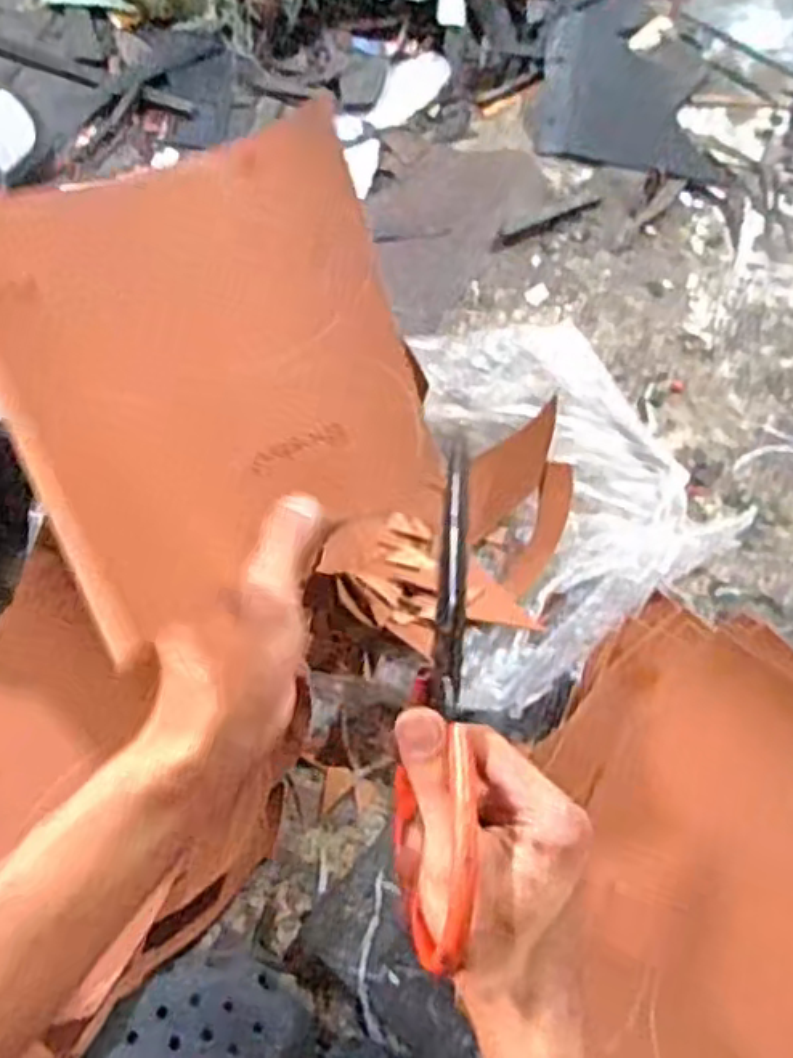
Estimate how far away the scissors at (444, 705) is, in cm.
37.6
